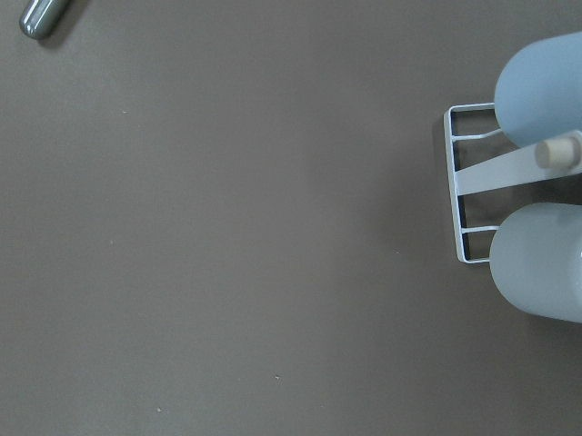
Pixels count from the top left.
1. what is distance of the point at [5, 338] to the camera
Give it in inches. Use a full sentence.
The distance between the lens and the point at [5, 338] is 14.0 in.
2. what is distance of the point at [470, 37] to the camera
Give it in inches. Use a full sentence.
The distance between the lens and the point at [470, 37] is 13.7 in.
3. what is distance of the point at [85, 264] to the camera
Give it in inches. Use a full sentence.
The distance between the lens and the point at [85, 264] is 13.8 in.
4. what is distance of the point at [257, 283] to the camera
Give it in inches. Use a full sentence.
The distance between the lens and the point at [257, 283] is 13.6 in.
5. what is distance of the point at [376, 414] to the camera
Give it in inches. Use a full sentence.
The distance between the lens and the point at [376, 414] is 13.5 in.
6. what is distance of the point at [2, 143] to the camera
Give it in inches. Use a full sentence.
The distance between the lens and the point at [2, 143] is 14.0 in.
